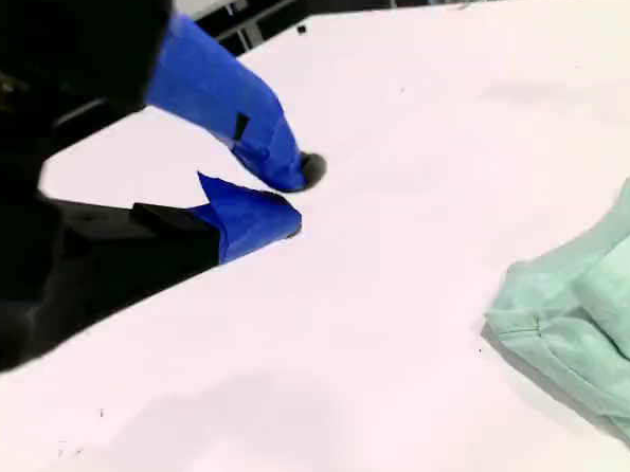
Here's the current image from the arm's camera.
Find the distance between the spot at column 609, row 108 and the camera. 26.7 centimetres
Give me the depth of the spot at column 97, row 348. 29.9 centimetres
How far away from the viewer does the spot at column 305, row 268 sit? 27.5 centimetres
I'd like the distance from the camera to the spot at column 611, row 103. 27.0 centimetres
